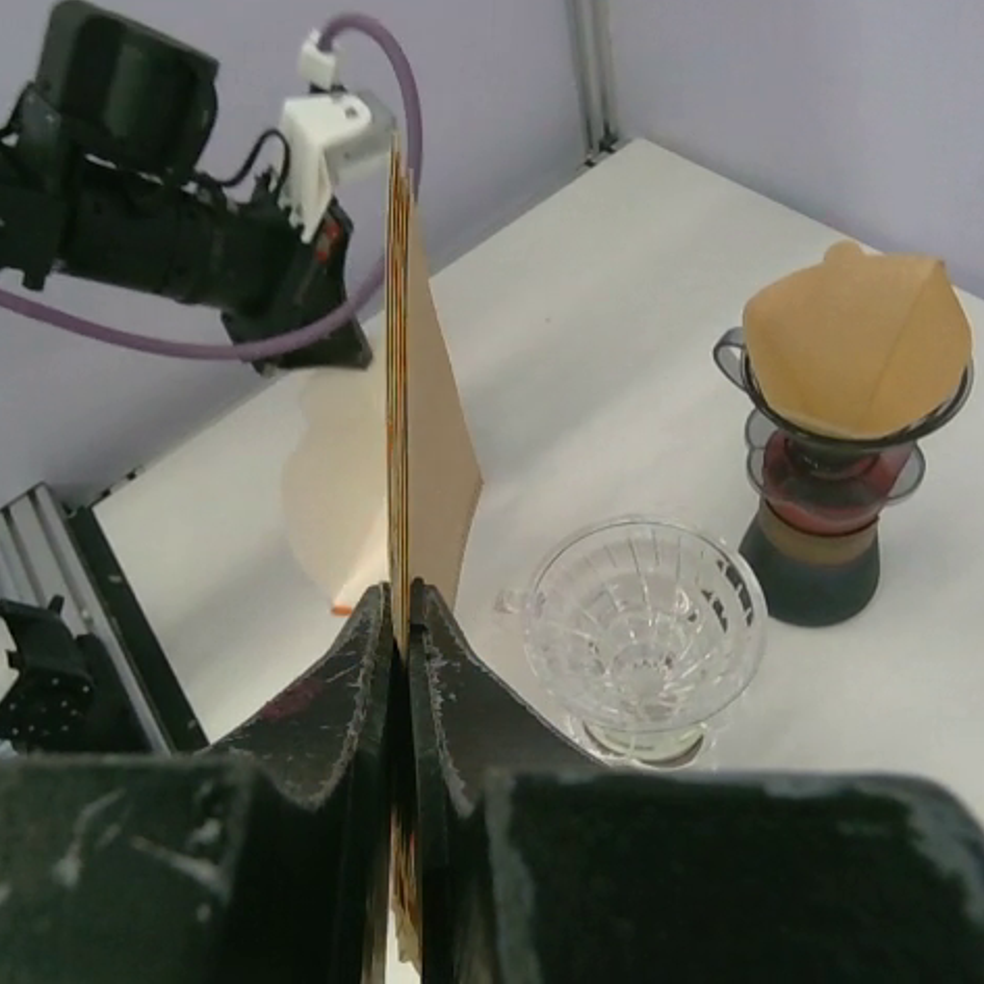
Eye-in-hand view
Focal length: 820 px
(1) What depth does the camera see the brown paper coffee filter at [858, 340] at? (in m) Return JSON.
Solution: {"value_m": 0.407}
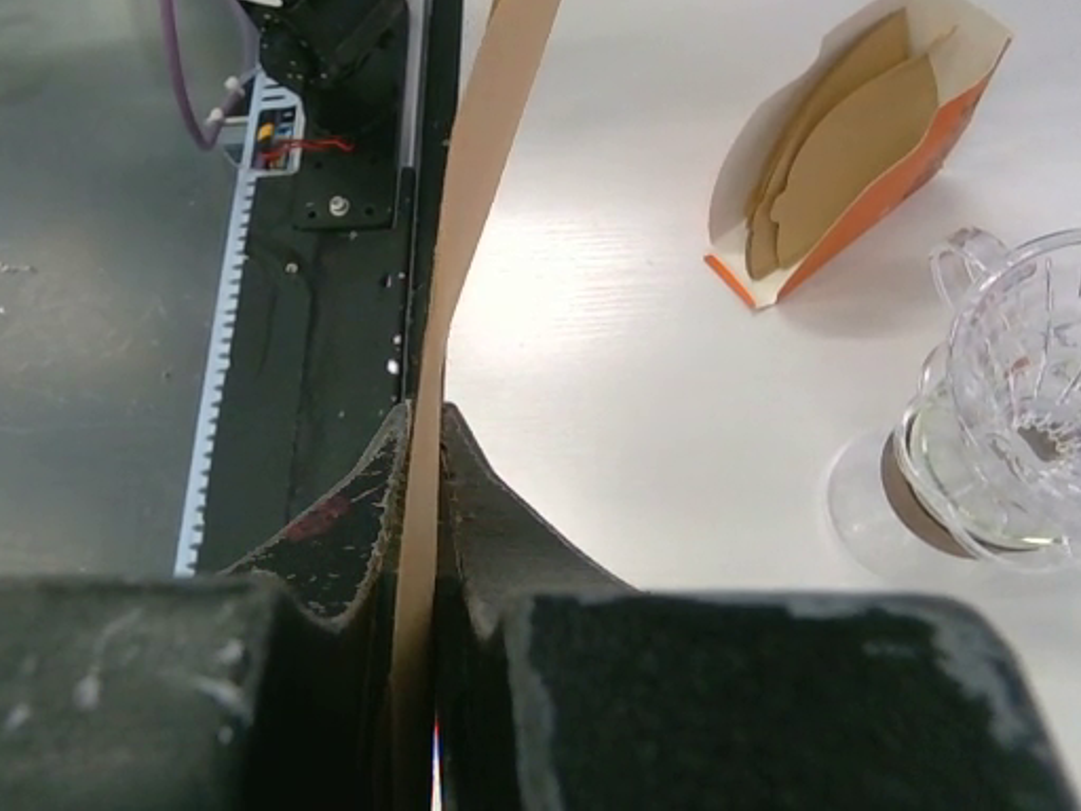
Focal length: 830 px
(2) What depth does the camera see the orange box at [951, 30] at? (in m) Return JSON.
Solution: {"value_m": 0.411}
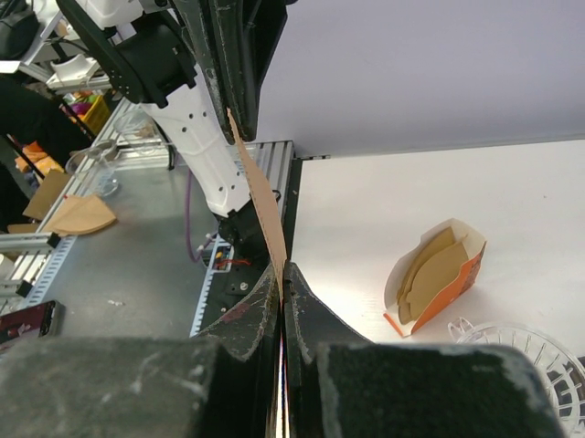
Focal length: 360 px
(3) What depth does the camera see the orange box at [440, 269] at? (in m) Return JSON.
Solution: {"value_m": 0.505}
